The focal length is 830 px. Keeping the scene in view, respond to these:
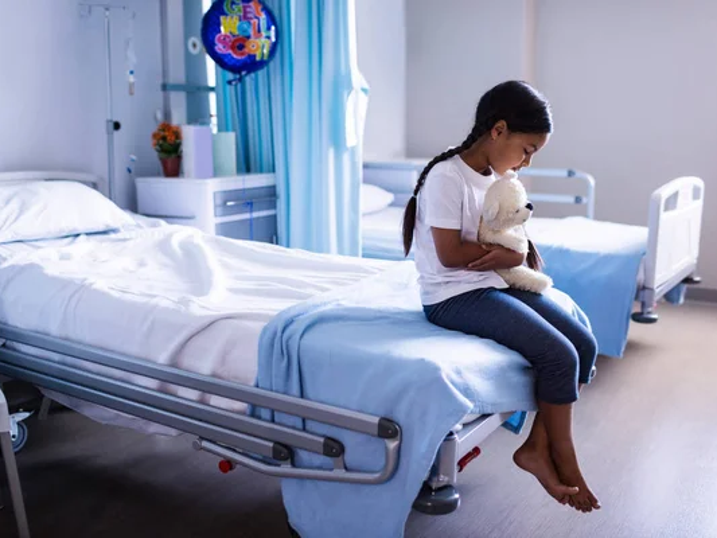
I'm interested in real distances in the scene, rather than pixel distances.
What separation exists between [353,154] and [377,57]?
5.56ft

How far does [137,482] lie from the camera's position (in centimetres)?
249

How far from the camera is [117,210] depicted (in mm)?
3246

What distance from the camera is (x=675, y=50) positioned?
15.9 feet

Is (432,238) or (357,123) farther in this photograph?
(357,123)

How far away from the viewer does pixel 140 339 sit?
213cm

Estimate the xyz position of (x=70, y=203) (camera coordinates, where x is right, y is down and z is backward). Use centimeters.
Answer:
(-107, -24, -306)

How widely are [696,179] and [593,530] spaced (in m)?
2.29

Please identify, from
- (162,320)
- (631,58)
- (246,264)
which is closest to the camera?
(162,320)

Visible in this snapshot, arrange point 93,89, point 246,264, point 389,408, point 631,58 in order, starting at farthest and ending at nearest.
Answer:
point 631,58
point 93,89
point 246,264
point 389,408

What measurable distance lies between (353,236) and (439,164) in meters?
1.81

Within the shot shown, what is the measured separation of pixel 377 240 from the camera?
3.92m

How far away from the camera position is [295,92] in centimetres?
371

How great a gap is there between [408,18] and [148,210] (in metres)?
2.58

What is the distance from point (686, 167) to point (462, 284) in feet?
11.3

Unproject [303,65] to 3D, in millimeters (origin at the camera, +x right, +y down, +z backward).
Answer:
(-246, -910, -3686)

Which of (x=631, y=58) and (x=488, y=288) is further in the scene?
(x=631, y=58)

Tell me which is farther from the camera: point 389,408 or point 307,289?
point 307,289

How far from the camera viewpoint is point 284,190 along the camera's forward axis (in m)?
3.90

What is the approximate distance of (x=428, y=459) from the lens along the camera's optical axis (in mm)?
1664

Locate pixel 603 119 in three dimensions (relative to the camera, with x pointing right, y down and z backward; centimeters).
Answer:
(150, -92, -509)

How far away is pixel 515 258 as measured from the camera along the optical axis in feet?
6.49

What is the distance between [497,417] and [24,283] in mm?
1490
